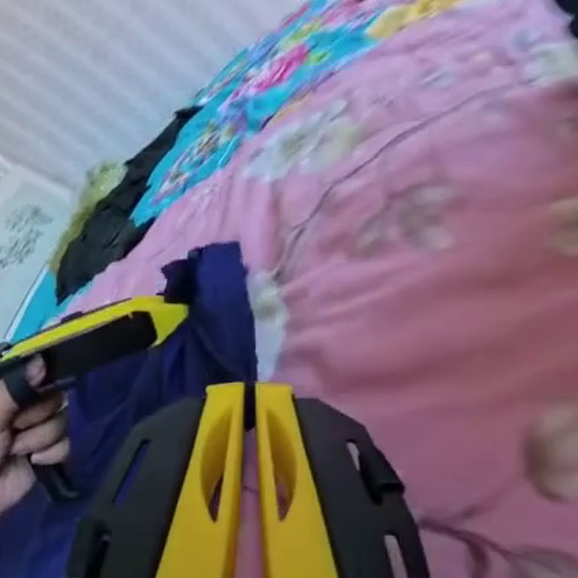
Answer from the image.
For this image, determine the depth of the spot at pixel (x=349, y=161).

32.0 cm from the camera.

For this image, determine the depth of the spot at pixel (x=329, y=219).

29.8 cm from the camera.

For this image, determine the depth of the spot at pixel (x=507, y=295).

16.8 cm from the camera.

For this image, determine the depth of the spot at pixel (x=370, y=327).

21.7 cm from the camera.

